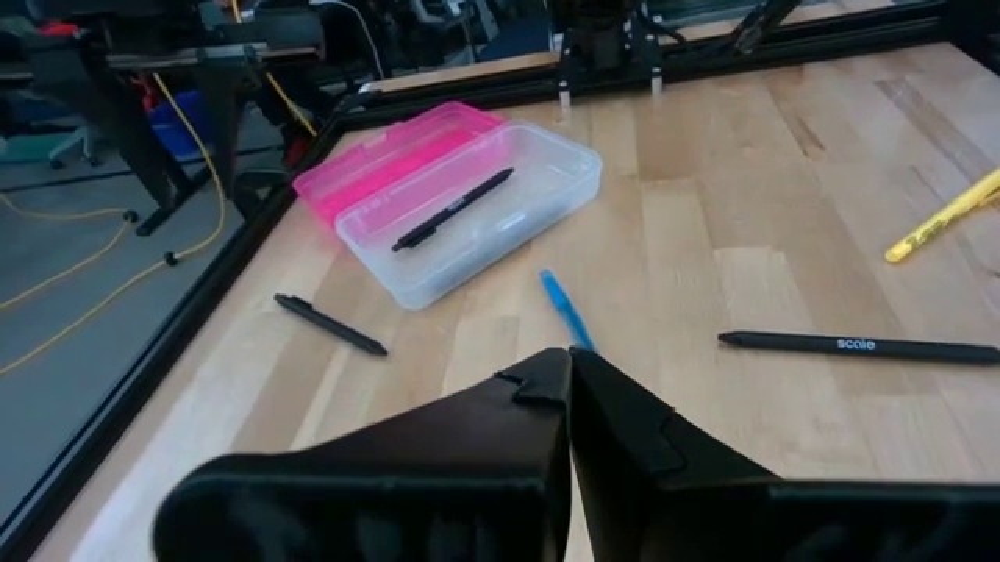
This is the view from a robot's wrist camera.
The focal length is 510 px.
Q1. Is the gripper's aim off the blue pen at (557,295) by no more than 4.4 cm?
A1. No.

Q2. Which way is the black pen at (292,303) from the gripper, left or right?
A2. left

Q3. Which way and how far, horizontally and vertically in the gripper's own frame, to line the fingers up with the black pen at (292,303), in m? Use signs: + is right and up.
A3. -0.190, -0.104

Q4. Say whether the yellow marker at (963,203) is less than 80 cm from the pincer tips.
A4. Yes.

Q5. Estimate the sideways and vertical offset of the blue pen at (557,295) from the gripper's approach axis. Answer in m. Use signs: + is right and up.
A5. 0.027, -0.077

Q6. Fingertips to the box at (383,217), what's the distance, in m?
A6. 0.391

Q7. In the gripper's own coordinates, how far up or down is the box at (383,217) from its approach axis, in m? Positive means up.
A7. -0.046

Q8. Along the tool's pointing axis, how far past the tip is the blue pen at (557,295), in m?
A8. 0.247

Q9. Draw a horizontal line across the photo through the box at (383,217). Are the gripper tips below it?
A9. Yes.

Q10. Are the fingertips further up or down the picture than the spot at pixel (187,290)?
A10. Down.

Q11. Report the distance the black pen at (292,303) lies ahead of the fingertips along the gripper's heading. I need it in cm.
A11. 29.8

